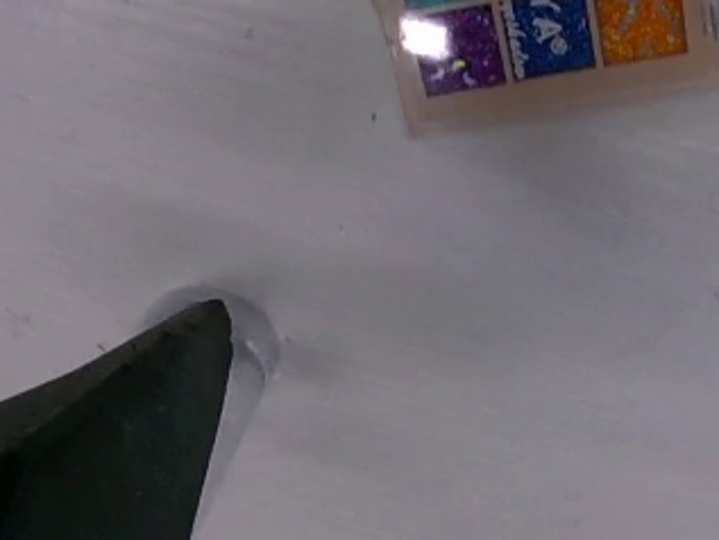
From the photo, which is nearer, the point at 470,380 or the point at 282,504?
the point at 470,380

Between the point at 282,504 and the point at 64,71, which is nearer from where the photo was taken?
the point at 64,71

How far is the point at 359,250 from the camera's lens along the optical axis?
0.711ft

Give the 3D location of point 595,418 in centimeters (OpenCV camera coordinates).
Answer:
(6.1, 3.8, 22.8)

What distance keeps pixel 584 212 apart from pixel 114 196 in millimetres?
111

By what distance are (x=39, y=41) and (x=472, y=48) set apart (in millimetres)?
96

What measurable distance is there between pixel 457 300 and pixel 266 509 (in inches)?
3.52

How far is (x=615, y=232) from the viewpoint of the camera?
20.1 centimetres

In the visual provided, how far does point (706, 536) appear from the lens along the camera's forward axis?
24.1 cm

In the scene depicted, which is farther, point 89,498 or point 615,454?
point 615,454

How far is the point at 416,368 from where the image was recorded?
231 millimetres

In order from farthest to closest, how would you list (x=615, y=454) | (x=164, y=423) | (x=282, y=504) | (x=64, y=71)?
(x=282, y=504) → (x=615, y=454) → (x=64, y=71) → (x=164, y=423)

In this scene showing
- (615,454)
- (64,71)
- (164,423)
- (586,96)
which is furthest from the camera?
(615,454)

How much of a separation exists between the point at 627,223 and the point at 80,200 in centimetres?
13.0

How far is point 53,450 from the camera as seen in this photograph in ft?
0.329

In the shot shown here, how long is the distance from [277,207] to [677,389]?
0.356ft

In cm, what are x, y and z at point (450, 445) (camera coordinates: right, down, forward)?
(2.5, 4.6, 24.1)

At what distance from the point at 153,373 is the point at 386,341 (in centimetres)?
10.8

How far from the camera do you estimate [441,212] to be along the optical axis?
0.207 m

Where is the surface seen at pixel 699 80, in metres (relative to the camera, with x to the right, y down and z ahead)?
(0.072, -0.040, 0.179)

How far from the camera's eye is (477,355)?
0.225 metres

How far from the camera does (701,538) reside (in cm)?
24.2

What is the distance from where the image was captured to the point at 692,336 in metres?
0.211
